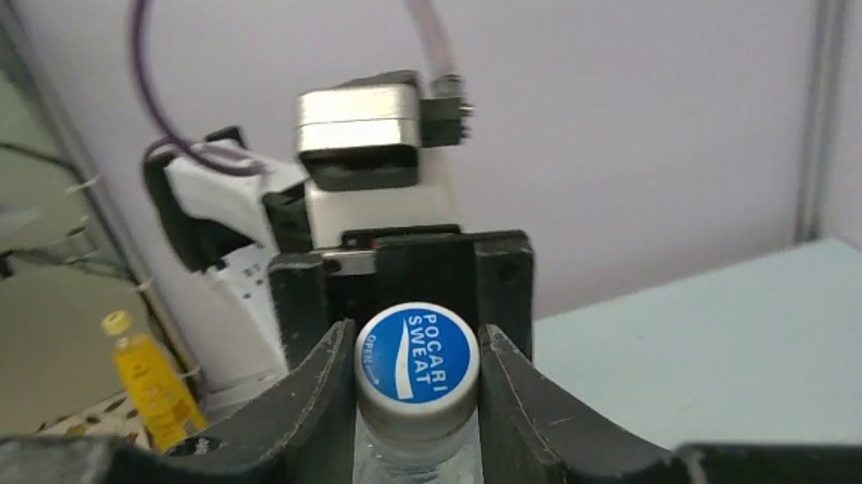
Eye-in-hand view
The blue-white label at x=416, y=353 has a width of two centimetres.
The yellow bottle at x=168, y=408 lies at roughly seventy-nine centimetres from the camera.
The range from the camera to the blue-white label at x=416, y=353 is thirteen centimetres.
